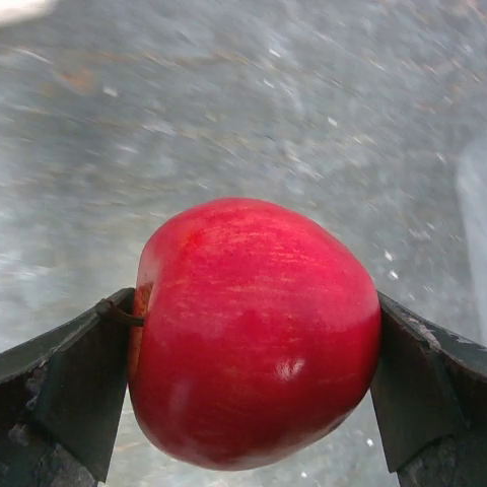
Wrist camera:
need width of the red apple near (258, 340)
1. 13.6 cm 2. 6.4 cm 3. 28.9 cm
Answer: 2
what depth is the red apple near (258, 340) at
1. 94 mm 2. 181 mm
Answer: 1
